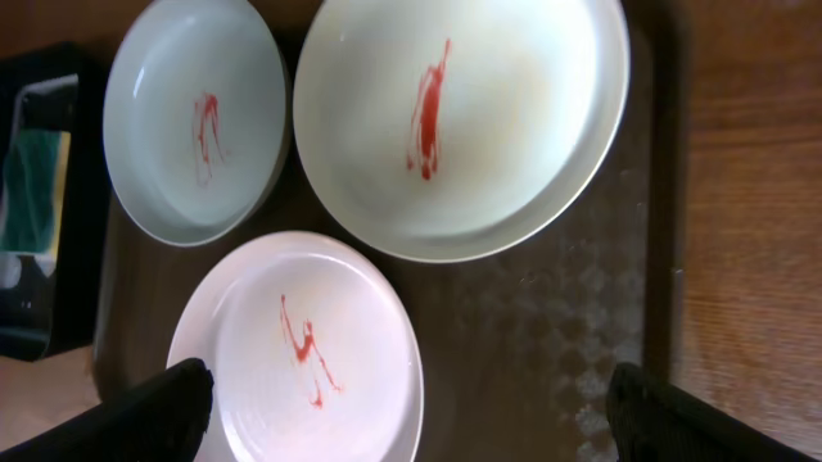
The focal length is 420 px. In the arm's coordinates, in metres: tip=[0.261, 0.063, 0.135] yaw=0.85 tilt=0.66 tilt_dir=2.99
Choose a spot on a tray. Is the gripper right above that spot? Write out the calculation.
Tray: pixel (534, 315)
Going straight down, the gripper lands at: (510, 322)
Error right in the image ≈ 0.013 m
Error up in the image ≈ 0.005 m
Image right, in the arm's axes = (cos(yaw), sin(yaw)) = (cos(0.85), sin(0.85)) = (0.660, 0.751)
Image up, in the arm's axes = (-sin(yaw), cos(yaw)) = (-0.751, 0.660)
Move = error right * image right + error up * image up = 0.013 * (0.660, 0.751) + 0.005 * (-0.751, 0.660) = (0.005, 0.013) m
Goal = tip + move = (0.261, 0.063) + (0.005, 0.013) = (0.266, 0.076) m
Length of the move = sqrt(0.005^2 + 0.013^2) = 0.014 m
Lined up (within 0.02 m)? 0.014 < 0.02, so yes
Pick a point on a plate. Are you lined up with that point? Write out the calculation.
Plate: pixel (296, 326)
Going straight down, the gripper lands at: (510, 322)
Error right in the image ≈ -0.143 m
Error up in the image ≈ -0.010 m
Image right, in the arm's axes = (cos(yaw), sin(yaw)) = (cos(0.85), sin(0.85)) = (0.660, 0.751)
Image up, in the arm's axes = (-sin(yaw), cos(yaw)) = (-0.751, 0.660)
Move = error right * image right + error up * image up = -0.143 * (0.660, 0.751) + (-0.010) * (-0.751, 0.660) = (-0.087, -0.114) m
Goal = tip + move = (0.261, 0.063) + (-0.087, -0.114) = (0.174, -0.051) m
Length of the move = sqrt((-0.087)^2 + (-0.114)^2) = 0.143 m
Lined up (within 0.02 m)? 0.143 >= 0.02, so no
